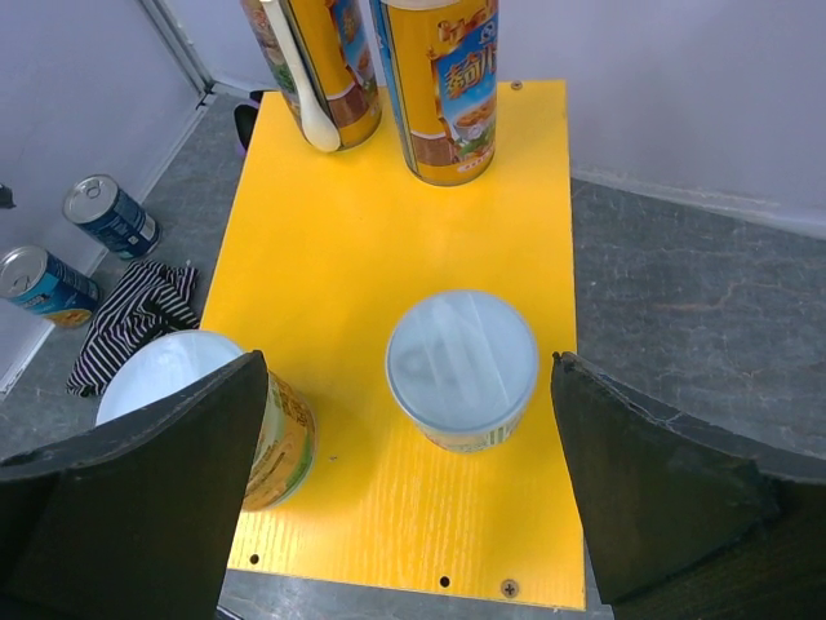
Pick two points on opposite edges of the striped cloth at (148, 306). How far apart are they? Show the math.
Real size ≈ 19.5 cm
Edges: (79, 354), (197, 273)
Size in pixels = √((197 - 79)² + (354 - 273)²) = 143 px
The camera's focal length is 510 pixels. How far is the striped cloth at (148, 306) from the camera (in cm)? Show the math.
Depth = focal length · real size / size in pixels = 510 · 19.5 / 143 = 69.5 cm
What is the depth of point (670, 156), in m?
0.659
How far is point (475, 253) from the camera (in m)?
0.324
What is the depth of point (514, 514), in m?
0.258
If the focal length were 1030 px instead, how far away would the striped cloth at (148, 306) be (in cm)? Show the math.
Depth = focal length · real size / size in pixels = 1030 · 19.5 / 143 = 140.5 cm
